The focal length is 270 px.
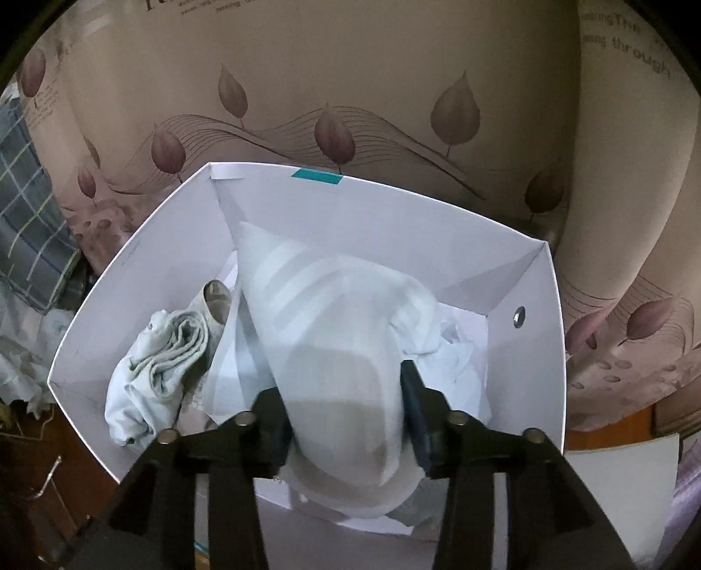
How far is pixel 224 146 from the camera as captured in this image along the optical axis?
351 millimetres

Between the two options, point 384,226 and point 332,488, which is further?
point 384,226

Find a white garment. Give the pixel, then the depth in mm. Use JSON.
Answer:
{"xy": [332, 350], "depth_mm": 101}

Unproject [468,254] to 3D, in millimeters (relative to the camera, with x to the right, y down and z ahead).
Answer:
(93, -34, 195)

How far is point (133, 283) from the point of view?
156 mm

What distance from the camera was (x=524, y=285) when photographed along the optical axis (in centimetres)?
18.4

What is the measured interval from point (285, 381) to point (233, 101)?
382mm

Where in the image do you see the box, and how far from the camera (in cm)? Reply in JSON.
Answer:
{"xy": [539, 333], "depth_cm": 14.7}

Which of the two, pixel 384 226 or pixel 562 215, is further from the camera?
pixel 562 215

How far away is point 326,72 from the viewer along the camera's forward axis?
22.0cm

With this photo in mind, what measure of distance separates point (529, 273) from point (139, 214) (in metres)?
0.594

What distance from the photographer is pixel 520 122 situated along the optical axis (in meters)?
0.191

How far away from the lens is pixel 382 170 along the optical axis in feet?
1.089

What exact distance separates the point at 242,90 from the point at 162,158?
190 mm

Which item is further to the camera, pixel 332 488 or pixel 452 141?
pixel 452 141

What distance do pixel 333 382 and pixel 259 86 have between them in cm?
35.5

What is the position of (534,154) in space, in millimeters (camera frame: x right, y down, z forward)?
(210, -162, 221)

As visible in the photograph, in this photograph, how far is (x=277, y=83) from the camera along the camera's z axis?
0.807 feet

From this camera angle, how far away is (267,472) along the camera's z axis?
0.065 m
